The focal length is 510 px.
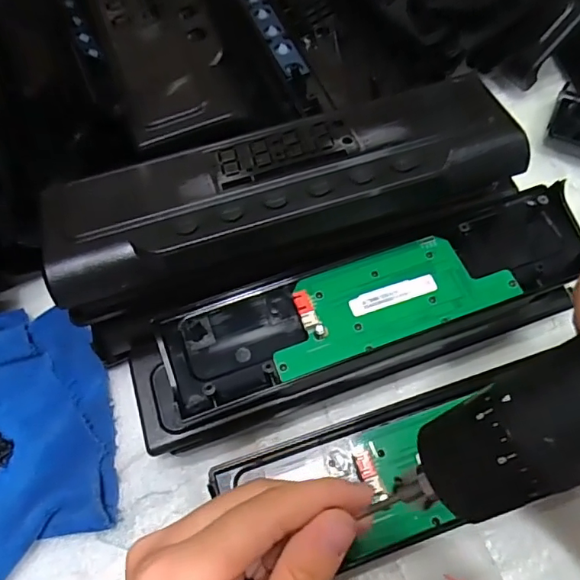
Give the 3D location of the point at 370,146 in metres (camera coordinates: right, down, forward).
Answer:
(0.041, -0.072, 0.258)

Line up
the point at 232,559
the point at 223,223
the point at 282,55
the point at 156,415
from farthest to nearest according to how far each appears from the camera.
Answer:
the point at 282,55 > the point at 156,415 > the point at 223,223 > the point at 232,559

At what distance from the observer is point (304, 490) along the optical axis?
0.622 ft

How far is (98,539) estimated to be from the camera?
26.5cm

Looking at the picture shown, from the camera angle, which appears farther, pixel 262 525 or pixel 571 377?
pixel 262 525

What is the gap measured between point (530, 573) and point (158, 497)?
19.2cm

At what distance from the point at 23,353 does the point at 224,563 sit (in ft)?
0.647

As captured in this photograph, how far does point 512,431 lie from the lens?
0.139 meters

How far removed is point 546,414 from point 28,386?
0.276 metres

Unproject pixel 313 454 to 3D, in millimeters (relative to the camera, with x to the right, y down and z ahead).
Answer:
(13, 92, 286)

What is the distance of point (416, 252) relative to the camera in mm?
292

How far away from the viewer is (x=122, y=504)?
0.900ft

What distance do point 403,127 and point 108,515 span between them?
0.253 metres

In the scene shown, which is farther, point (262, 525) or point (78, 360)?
point (78, 360)

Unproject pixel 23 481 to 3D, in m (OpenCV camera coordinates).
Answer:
(-0.141, 0.101, 0.270)

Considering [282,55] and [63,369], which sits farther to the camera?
[282,55]

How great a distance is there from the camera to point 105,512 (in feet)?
0.879

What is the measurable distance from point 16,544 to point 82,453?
0.050 metres

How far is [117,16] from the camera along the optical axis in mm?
309

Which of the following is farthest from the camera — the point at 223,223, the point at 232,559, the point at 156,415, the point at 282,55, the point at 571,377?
the point at 282,55

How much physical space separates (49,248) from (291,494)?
155mm

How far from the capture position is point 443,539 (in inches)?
10.11

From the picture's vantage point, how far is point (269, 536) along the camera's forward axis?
17.8cm
